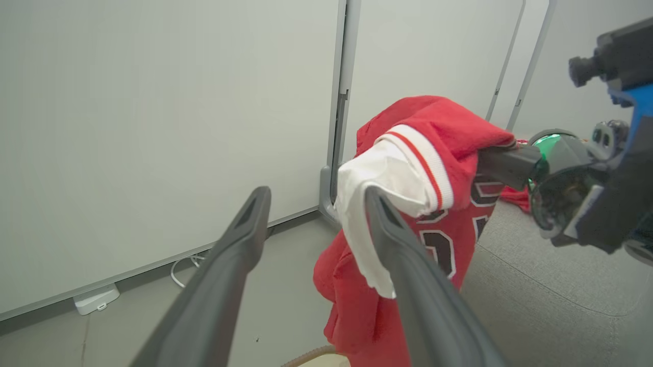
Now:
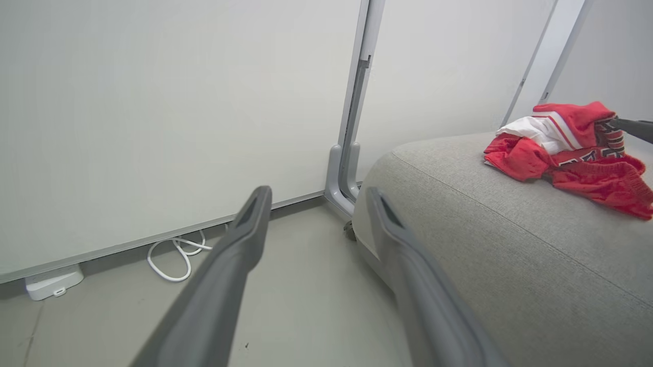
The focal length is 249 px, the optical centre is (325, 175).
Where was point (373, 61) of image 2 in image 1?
[351, 94]
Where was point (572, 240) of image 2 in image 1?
[494, 240]
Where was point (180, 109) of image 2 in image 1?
[192, 152]
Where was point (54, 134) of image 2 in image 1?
[97, 181]
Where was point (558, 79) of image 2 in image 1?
[529, 86]
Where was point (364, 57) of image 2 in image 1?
[343, 91]
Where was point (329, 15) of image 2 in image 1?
[308, 62]
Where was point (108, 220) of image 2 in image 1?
[139, 245]
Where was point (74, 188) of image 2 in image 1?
[112, 221]
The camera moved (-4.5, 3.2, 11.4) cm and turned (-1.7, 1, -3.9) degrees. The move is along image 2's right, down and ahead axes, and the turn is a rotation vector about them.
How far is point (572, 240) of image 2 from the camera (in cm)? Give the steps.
In image 1: (494, 240)
Lens distortion: too large to triangulate
Estimated depth ≈ 29.8 cm
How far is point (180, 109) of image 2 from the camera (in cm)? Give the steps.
In image 1: (192, 152)
Lens distortion: small
With the camera's turn undone = (192, 152) rotated by (1.7, -1, 3.9) degrees = (188, 135)
Parallax in y = 135 − 109 = 26 px
Pixels from centre = 135 − 175 = -40 px
Depth = (focal length × move down − pixels from centre × move ahead) / parallax = (249 × 3.2 − (-40) × 11.4) / 26 = (796.8 − (-456)) / 26 = 1252.8 / 26 = 48.2 cm
